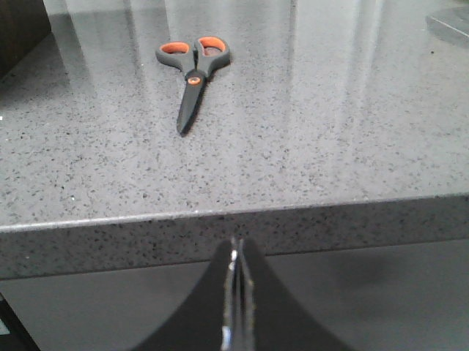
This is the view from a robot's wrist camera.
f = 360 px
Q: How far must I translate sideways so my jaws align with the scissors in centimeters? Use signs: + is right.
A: -3.6
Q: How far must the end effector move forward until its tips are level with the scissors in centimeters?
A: 28.1
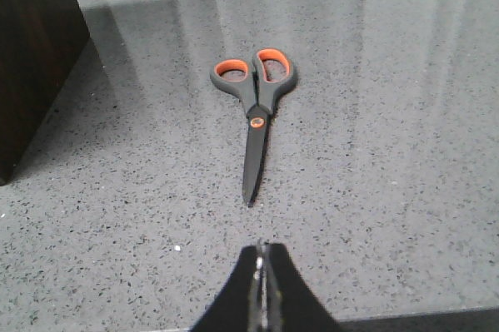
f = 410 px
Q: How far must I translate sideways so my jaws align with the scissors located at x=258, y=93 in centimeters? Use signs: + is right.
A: -0.1
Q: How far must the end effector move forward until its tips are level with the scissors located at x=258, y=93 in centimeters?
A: 25.3
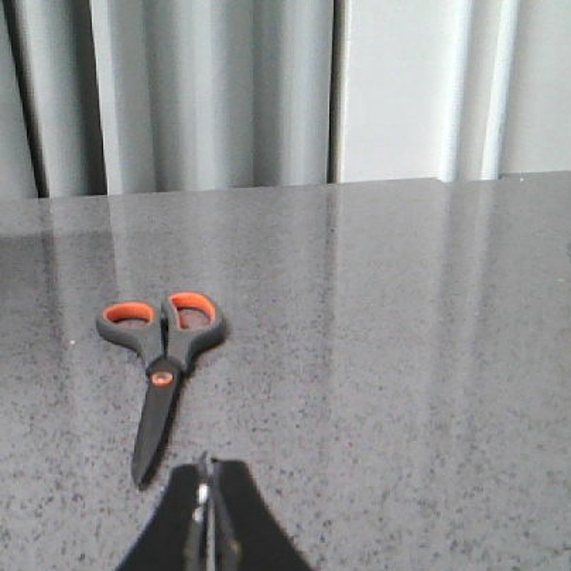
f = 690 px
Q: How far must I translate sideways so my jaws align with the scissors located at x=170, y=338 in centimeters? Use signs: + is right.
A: -1.9
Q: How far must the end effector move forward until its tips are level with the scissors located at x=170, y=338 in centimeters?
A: 27.3
